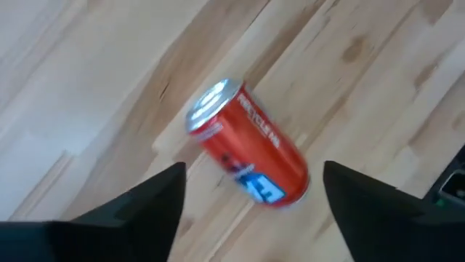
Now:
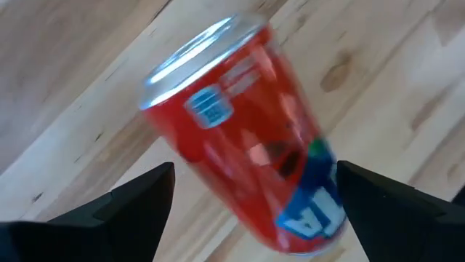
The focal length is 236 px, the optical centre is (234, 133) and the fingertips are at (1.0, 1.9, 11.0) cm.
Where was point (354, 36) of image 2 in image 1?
[362, 26]
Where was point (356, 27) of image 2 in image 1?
[363, 20]
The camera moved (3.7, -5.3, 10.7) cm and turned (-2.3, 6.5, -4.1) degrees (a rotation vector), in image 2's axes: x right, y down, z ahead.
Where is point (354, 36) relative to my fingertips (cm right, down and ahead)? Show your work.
Same point in image 1: (362, 26)
Lens distortion: small, but the point shifts too little to triangulate reliably
Depth by eye ≈ 16.9 cm
Right of the camera = (x - centre x) · depth / focal length = (354 - 234) · 16.9 / 236 = 8.6 cm
Down from the camera = (y - centre y) · depth / focal length = (36 - 133) · 16.9 / 236 = -6.9 cm
Offset = (right, down, depth) - fingertips = (8.6, -6.9, 16.9) - (1.0, 1.9, 11.0) = (7.6, -8.8, 5.9) cm
Between the fingers? no
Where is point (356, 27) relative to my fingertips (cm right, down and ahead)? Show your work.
Same point in image 1: (363, 20)
Lens distortion: small, but the point shifts too little to triangulate reliably
Depth by eye ≈ 16.8 cm
Right of the camera = (x - centre x) · depth / focal length = (356 - 234) · 16.8 / 236 = 8.7 cm
Down from the camera = (y - centre y) · depth / focal length = (27 - 133) · 16.8 / 236 = -7.5 cm
Offset = (right, down, depth) - fingertips = (8.7, -7.5, 16.8) - (1.0, 1.9, 11.0) = (7.7, -9.4, 5.8) cm
Between the fingers? no
